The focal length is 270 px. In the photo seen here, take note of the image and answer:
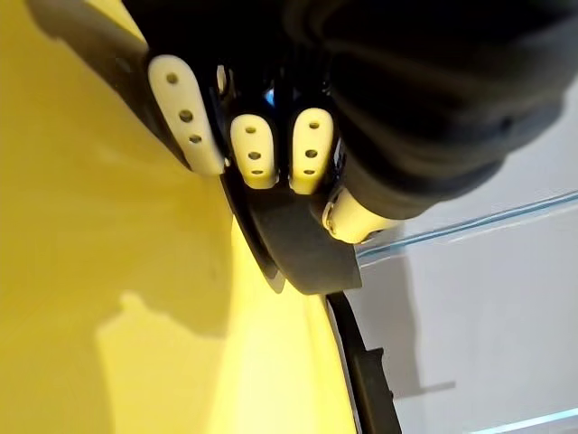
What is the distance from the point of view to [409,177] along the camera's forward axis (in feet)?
0.202

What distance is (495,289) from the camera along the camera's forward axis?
835 millimetres

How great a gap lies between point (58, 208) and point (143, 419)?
67 mm

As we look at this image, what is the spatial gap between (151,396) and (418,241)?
757 millimetres

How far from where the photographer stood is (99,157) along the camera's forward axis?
0.086 metres

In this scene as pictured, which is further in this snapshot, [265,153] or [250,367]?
[250,367]

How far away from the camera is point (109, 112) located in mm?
93

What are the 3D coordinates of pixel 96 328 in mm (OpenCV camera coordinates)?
(-54, 28, 73)

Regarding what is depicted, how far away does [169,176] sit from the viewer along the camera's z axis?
116mm

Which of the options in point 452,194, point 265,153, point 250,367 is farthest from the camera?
point 250,367

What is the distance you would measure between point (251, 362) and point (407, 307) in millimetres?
789

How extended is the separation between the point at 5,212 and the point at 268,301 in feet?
0.474

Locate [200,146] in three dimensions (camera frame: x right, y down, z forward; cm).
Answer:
(-3.3, -2.7, 9.3)

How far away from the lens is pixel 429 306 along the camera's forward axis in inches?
32.88

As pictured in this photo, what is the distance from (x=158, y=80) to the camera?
75 mm

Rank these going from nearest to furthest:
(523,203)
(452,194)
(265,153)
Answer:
(452,194) → (265,153) → (523,203)

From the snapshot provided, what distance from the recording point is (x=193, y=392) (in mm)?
106

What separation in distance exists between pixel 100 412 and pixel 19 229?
50mm

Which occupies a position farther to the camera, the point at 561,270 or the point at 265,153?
the point at 561,270

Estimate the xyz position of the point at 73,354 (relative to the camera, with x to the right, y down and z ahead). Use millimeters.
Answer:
(-54, 31, 65)

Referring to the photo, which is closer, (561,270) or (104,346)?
(104,346)

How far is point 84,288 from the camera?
0.074m
